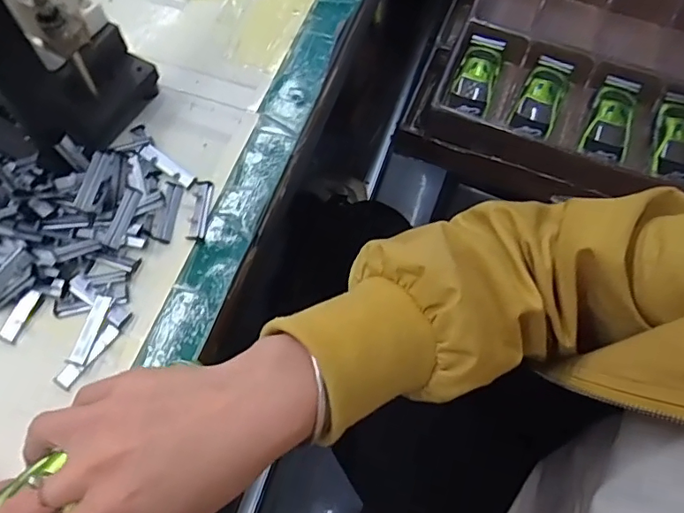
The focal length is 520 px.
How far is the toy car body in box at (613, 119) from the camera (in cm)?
60.8
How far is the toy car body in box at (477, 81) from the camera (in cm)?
64.0
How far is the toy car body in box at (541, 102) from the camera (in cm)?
61.6
